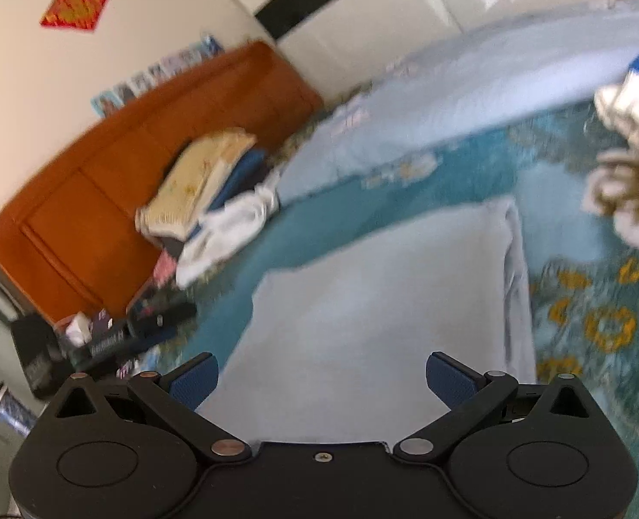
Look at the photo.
Prompt: What is the direct line distance between the point at (399,154) and the point at (363,136)? Measure in cm. Tell me briefly.
Response: Looks like 8.9 centimeters.

Prompt: What is the direct line distance between the point at (74,237) and the point at (369,234)? Measure in cm. Tell me briefly.
Response: Looks like 92.1 centimeters.

Prompt: What is the direct line distance between the point at (179,144) and the point at (216,103)? Measure in cm. Tell me briefly.
Response: Looks like 31.2 centimeters.

Prompt: the point at (74,237) or the point at (179,144) nearer to camera
Tell me briefly.
Response: Should be the point at (74,237).

Prompt: What's the z-distance of the point at (369,234) from the camera? Measure in cm. Tell me briefly.
Response: Close to 42.7 centimeters.

Prompt: Camera distance of the point at (363,136)? Measure in cm. Tell me briefly.
Response: Roughly 58.5 centimeters from the viewpoint.

Prompt: The point at (399,154) is how far from the camera? Measure in cm. Answer in a sentence.
Response: The depth is 54.3 centimeters.

Prompt: Camera distance of the point at (409,26)? Measure in cm. Tell me briefly.
Response: Approximately 144.6 centimeters.

